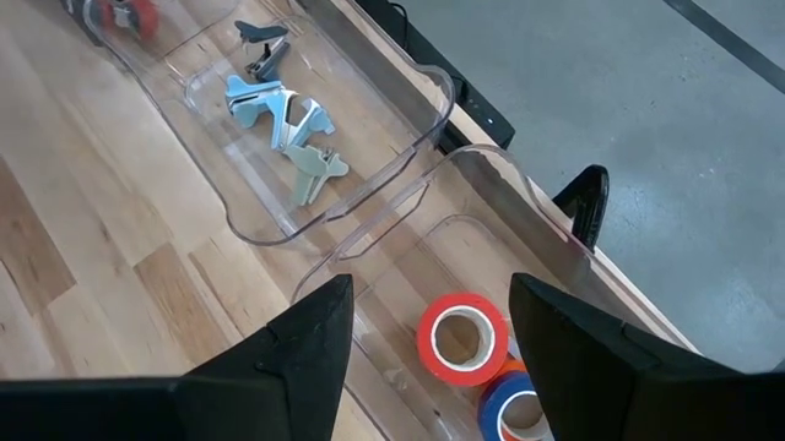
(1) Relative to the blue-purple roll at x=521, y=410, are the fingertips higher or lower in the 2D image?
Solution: Higher
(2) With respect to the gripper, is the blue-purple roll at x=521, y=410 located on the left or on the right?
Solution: Right
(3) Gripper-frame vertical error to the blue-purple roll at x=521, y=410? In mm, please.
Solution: 174 mm down
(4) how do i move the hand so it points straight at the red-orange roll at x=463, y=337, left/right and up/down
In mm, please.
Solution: 39 mm to the right, 140 mm down
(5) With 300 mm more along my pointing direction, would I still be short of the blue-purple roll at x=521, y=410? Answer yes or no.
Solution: No
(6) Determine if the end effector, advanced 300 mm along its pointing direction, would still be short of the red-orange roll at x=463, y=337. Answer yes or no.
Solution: No
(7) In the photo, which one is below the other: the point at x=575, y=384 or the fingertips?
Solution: The point at x=575, y=384
